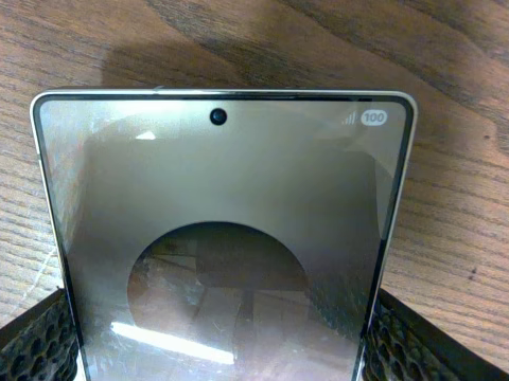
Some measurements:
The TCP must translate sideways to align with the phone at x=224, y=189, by 0.003 m to the right.
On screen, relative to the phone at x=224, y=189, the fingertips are lower.
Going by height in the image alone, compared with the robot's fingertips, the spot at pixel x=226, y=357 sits lower.
